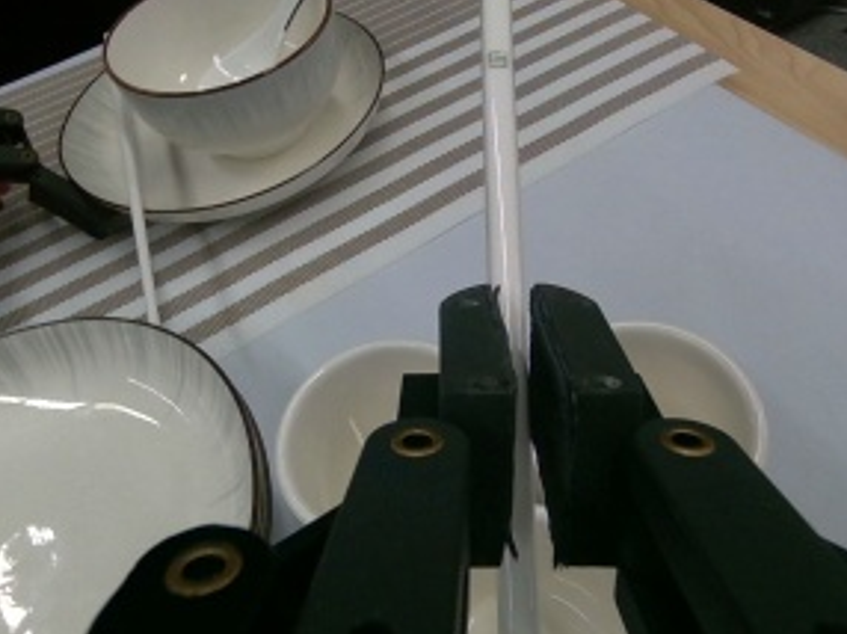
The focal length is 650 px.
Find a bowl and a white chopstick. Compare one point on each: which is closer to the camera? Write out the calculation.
Bowl: pixel (342, 404), depth ~ 20.2 cm
White chopstick: pixel (519, 620), depth ~ 8.5 cm
Depths: 8.5 < 20.2
Closer to the camera: white chopstick
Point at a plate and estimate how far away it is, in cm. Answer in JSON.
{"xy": [66, 445], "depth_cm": 25.5}
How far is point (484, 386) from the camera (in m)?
0.08
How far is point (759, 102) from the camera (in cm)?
37.3
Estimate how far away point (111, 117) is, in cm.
37.1
